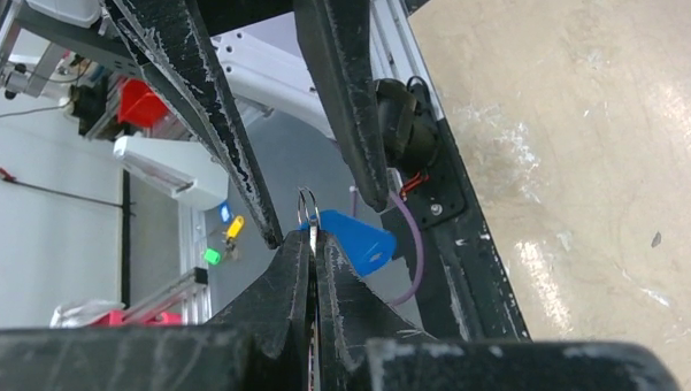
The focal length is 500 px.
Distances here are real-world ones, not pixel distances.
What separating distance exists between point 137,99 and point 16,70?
0.948ft

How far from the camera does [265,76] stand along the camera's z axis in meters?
0.501

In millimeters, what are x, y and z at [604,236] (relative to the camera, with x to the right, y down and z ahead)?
(248, 39, 494)

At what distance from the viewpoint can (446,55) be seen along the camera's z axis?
68.0cm

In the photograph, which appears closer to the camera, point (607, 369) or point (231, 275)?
point (607, 369)

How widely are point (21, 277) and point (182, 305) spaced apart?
1878 millimetres

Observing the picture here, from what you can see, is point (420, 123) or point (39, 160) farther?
point (39, 160)

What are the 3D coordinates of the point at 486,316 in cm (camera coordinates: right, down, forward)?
(15.0, 12.9, 54.4)

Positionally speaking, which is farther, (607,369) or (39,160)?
(39,160)

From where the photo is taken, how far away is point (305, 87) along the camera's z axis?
52.0 centimetres

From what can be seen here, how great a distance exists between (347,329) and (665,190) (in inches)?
19.25

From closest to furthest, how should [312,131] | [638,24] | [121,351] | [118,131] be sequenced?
1. [121,351]
2. [638,24]
3. [312,131]
4. [118,131]

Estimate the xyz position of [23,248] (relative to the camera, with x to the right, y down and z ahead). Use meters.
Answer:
(-1.593, 0.265, 2.377)

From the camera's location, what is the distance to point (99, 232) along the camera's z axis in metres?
2.738

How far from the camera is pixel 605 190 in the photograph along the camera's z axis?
1.656 feet

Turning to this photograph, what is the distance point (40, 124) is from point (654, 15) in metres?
3.062

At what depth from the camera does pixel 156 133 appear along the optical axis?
1.277m

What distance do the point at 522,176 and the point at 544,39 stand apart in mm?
168

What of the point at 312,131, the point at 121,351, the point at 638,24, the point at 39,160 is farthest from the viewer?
the point at 39,160

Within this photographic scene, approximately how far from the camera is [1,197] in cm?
240.0

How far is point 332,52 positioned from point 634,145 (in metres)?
0.470

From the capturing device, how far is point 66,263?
2.507 m

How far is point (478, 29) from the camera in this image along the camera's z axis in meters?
0.657
